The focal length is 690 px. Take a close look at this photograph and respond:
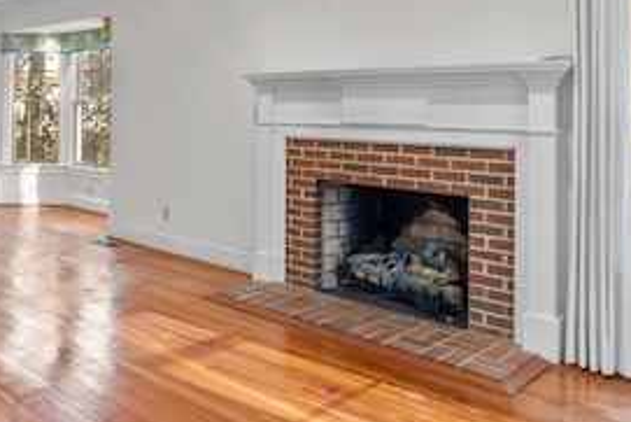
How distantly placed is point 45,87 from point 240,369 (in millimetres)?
6129

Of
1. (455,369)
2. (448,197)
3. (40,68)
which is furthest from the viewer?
(40,68)

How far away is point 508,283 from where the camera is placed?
3.98 meters

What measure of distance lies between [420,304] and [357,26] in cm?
184

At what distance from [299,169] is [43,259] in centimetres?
239

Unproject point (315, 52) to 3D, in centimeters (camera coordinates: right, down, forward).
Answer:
(-1, -113, 486)

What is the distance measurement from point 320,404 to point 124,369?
0.97 m

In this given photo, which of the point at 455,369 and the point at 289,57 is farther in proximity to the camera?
the point at 289,57

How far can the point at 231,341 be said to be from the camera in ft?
12.7

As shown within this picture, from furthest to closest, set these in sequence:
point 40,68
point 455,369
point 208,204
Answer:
point 40,68 > point 208,204 > point 455,369

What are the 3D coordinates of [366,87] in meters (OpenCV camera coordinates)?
(0.30, -0.78, 4.37)

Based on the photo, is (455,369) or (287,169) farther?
(287,169)

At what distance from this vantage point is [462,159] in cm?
409

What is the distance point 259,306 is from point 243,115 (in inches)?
65.1

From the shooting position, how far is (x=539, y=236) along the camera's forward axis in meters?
3.81

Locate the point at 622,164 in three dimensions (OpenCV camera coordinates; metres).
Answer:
(1.45, -0.24, 3.58)

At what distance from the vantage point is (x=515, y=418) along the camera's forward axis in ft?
10.3

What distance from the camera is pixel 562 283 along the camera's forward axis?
3.85 metres

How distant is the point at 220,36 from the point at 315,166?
153cm

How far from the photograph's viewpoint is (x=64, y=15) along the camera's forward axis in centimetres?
689

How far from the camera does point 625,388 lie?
11.7ft

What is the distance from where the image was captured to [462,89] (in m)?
4.01

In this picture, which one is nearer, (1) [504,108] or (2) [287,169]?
(1) [504,108]
